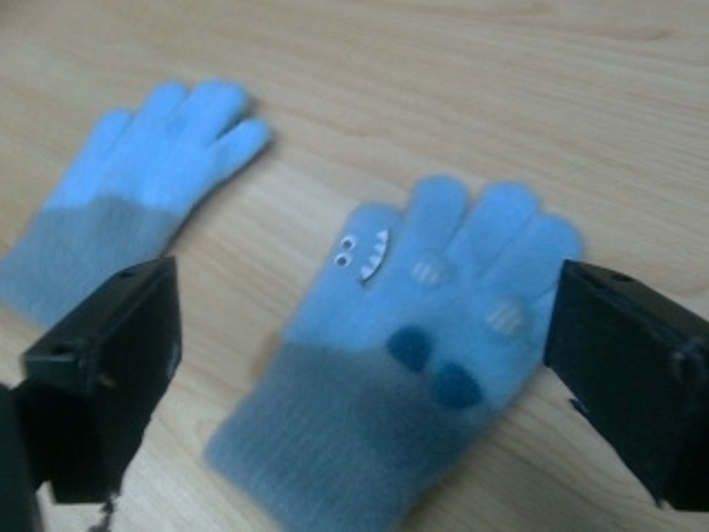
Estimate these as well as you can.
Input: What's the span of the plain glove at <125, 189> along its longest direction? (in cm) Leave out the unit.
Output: 12.7
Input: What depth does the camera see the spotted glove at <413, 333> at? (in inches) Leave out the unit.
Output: 6.3
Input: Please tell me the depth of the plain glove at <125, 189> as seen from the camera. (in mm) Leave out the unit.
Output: 198
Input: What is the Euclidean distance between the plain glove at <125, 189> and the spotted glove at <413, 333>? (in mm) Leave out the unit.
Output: 129
